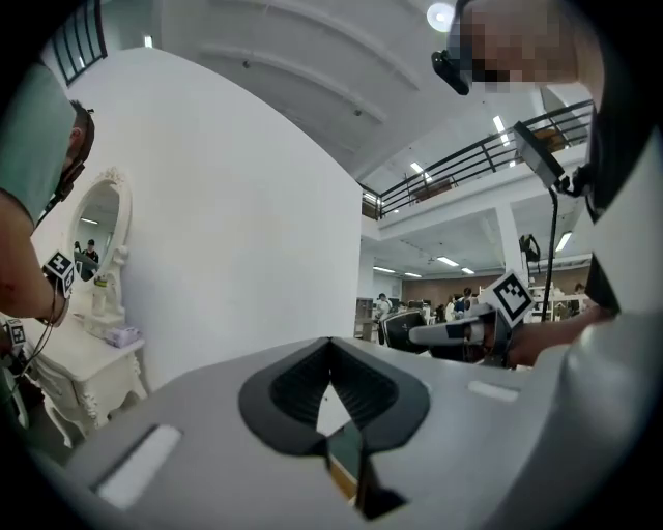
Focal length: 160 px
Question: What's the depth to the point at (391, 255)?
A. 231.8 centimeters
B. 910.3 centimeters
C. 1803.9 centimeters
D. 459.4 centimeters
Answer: D

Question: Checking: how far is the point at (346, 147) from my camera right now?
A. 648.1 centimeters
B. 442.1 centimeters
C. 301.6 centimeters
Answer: B

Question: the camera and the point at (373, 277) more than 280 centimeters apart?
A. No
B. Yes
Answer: B

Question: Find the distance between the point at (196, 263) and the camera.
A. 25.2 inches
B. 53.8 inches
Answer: A

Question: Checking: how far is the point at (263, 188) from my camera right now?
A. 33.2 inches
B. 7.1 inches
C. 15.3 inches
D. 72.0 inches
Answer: A

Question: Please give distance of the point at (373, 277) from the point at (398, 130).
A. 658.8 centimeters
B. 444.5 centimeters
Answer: B

